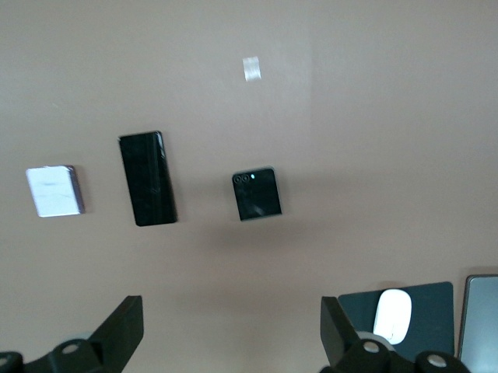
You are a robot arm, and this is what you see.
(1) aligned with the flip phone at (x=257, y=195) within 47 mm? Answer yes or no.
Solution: Yes.
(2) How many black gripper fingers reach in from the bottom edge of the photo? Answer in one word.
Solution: Two
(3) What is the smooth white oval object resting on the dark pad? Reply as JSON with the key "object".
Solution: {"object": "computer mouse"}
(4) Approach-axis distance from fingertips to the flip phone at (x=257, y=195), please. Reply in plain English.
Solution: 346 mm more.
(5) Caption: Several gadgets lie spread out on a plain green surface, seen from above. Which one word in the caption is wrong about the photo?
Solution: Green
